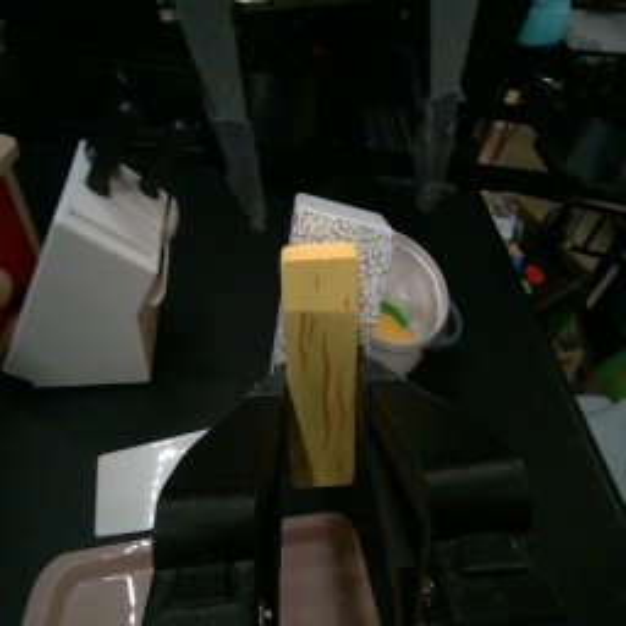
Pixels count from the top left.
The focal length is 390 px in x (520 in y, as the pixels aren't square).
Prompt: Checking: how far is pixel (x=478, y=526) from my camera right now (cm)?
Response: about 7.2 centimeters

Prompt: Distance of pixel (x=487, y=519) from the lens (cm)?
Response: about 7.2 centimeters

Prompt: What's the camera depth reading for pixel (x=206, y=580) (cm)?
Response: about 7.0 centimeters

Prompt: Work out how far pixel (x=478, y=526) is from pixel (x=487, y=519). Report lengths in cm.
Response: about 0.2 centimeters

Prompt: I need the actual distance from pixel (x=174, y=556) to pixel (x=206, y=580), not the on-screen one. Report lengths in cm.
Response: about 0.7 centimeters

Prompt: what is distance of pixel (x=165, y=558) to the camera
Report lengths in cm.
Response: about 7.0 centimeters

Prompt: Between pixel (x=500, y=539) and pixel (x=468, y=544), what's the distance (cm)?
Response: about 0.6 centimeters

